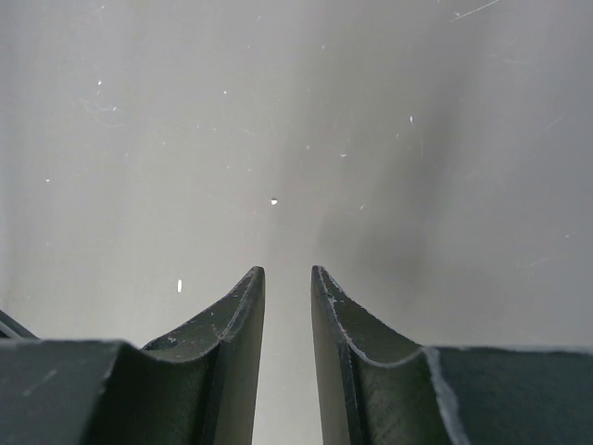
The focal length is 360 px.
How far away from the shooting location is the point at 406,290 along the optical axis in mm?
173

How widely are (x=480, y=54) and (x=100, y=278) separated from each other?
0.895 ft

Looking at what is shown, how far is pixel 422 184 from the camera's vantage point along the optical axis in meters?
0.163

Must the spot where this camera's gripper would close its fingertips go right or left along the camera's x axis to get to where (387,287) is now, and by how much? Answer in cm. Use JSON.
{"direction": "right", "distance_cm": 4.8}

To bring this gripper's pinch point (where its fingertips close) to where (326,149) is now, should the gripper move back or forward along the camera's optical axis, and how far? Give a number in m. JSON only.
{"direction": "forward", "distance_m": 0.030}

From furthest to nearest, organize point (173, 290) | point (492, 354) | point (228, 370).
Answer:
point (173, 290) → point (228, 370) → point (492, 354)

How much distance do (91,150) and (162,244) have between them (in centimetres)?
8.6

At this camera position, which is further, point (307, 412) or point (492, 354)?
point (307, 412)

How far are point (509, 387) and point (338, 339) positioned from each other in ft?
0.160

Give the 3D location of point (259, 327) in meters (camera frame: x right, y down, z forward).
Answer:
(-0.012, 0.034, 0.122)

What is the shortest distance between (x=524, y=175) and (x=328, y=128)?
8.8 centimetres

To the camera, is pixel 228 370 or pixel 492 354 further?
pixel 228 370

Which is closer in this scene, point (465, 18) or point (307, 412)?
point (465, 18)

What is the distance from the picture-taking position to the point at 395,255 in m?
0.173

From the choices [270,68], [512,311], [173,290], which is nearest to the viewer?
[512,311]

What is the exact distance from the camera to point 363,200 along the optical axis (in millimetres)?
175

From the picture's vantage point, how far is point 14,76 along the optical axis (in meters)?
0.273

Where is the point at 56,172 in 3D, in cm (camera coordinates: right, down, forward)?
(-17.9, -3.9, 26.9)

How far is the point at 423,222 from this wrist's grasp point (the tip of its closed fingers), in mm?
67

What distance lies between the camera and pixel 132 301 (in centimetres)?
25.5

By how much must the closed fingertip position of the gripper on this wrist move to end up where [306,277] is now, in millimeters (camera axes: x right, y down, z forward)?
(9, 8, 45)

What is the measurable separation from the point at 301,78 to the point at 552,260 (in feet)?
0.452

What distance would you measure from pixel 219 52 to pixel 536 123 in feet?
0.515

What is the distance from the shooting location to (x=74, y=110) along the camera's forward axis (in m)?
0.251

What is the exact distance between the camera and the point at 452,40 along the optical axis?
14.9cm

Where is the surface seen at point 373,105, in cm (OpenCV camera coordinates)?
(3.6, -5.5, 16.7)

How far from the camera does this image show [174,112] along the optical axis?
0.215 metres
